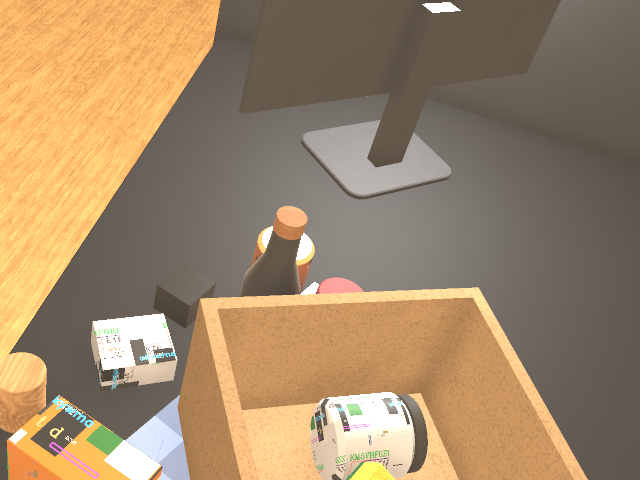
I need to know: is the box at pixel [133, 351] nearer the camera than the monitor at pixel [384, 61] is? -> yes
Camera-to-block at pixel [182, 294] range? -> 0.879 m
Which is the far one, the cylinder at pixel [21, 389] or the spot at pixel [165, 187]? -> the spot at pixel [165, 187]
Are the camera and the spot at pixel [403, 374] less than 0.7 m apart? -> no
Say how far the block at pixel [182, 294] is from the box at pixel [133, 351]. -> 0.099 m
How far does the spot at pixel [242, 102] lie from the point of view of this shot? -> 1.008 m
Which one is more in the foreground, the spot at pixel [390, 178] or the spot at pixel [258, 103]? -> the spot at pixel [258, 103]
